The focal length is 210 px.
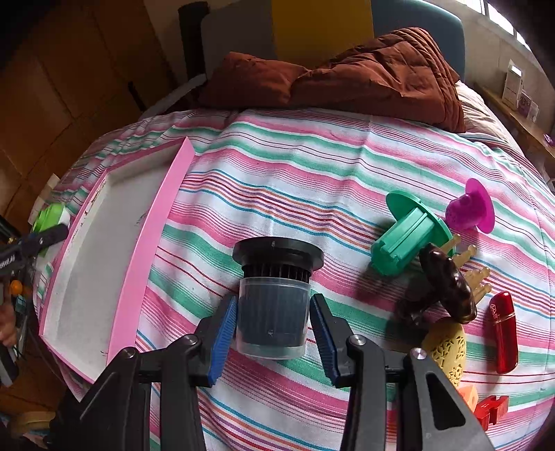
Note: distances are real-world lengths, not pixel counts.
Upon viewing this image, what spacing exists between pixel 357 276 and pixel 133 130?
0.622 meters

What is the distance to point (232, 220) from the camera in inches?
7.66

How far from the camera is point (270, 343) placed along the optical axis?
10.1 centimetres

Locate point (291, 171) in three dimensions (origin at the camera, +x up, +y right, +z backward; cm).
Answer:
(7.4, 2.0, -21.5)

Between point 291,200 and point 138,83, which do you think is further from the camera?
point 138,83

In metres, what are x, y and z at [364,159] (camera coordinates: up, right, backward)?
(0.093, 0.103, -0.211)

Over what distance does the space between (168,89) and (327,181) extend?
1476 mm

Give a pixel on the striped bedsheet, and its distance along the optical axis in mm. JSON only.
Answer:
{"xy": [295, 166], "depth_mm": 219}

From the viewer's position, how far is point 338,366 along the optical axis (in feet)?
0.216

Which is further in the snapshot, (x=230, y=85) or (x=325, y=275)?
(x=230, y=85)

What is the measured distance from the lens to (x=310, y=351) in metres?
0.127

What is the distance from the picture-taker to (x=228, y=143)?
25.0cm

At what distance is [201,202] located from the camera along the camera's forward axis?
0.645 feet

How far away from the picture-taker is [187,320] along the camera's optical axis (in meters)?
0.144

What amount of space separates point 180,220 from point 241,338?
0.463 ft

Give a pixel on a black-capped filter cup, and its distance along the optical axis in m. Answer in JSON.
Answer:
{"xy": [274, 295], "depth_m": 0.105}

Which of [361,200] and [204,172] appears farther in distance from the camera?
[204,172]

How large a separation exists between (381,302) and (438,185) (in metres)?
0.159

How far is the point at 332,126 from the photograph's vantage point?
25.5 centimetres
